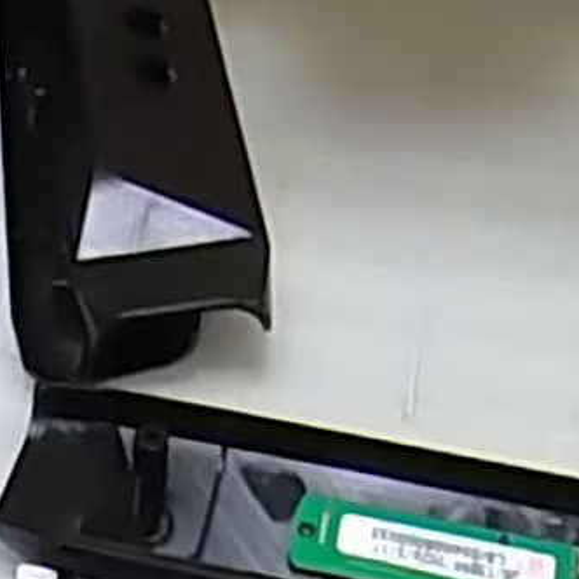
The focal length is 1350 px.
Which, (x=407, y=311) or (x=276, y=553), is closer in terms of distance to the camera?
(x=276, y=553)

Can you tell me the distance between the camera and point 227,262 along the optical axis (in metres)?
0.339

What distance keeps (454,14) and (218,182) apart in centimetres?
15.1

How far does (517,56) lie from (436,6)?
1.37 inches

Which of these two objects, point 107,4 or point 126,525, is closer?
point 126,525

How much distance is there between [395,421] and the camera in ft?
1.145

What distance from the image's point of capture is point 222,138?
1.204 feet

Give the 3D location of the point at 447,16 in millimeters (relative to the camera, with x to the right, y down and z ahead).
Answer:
(51, -90, 466)

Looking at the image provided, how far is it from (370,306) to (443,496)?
0.212 ft

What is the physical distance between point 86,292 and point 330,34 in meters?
0.160

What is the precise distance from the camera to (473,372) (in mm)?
363

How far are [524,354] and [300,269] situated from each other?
0.064 meters

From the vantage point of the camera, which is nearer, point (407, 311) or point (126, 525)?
point (126, 525)

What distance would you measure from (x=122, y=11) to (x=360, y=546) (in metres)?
0.170

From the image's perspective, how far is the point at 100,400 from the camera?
333 millimetres

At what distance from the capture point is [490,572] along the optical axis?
1.020 ft

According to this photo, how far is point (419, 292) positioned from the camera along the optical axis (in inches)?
15.00

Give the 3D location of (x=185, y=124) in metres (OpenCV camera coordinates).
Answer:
(-0.028, -0.044, 0.366)

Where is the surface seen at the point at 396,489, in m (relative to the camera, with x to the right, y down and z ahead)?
(0.026, 0.049, 0.332)

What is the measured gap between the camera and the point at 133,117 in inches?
14.22

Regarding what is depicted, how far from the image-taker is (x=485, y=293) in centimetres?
38.4
